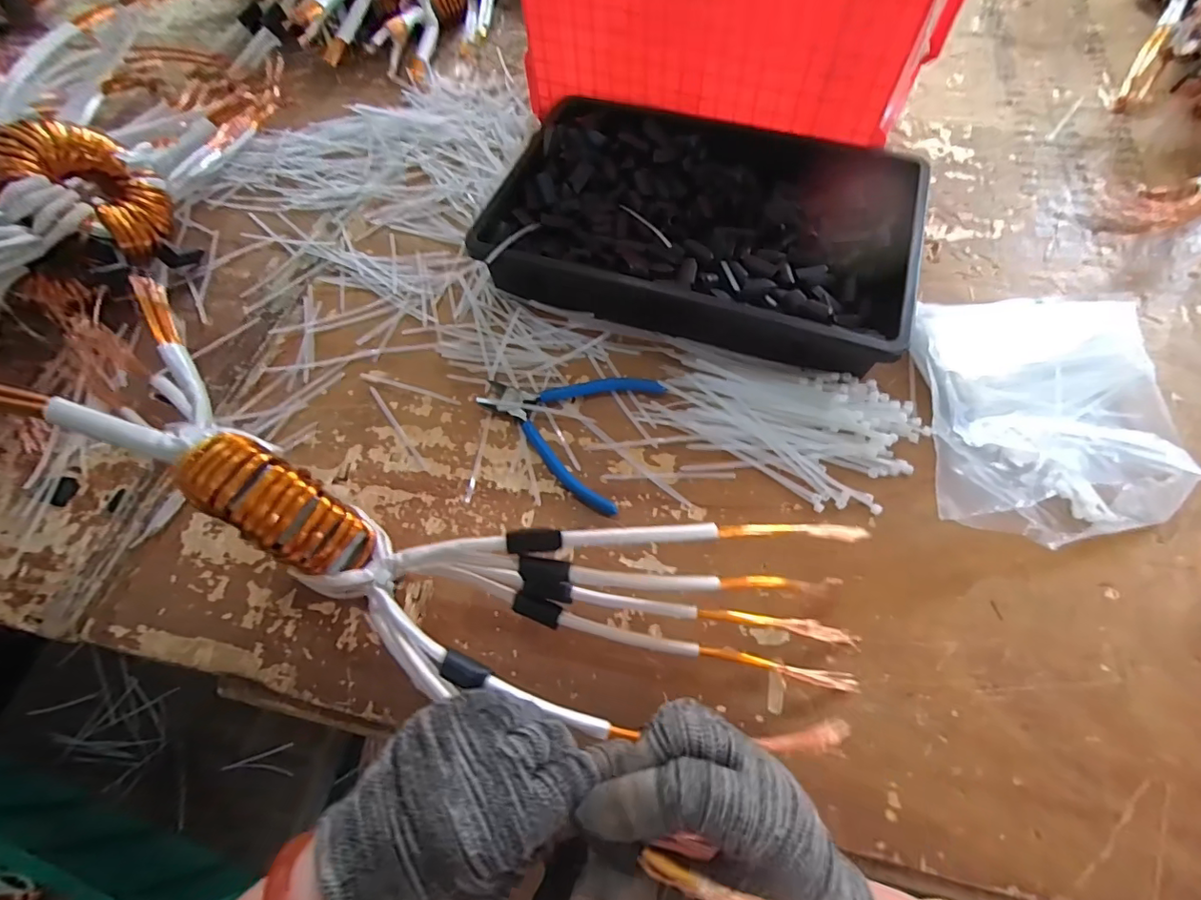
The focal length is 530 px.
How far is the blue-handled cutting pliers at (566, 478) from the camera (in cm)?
43.5
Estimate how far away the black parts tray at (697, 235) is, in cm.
50.9
